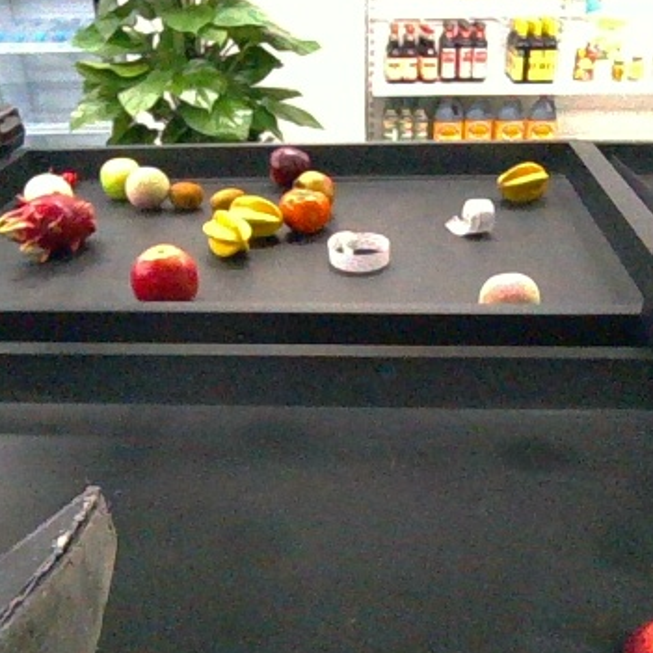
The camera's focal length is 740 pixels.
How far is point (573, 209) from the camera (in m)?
1.332
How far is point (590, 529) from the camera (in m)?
0.663
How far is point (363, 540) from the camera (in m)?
0.659
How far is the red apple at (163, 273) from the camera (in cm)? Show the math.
Real size ~ 9.0 cm
Edge pixels: (131, 273), (198, 273)
Apparent size = 198 - 131 = 67 px
Depth = focal length * real size / apparent size = 740 * 9.0 / 67 = 99.4 cm
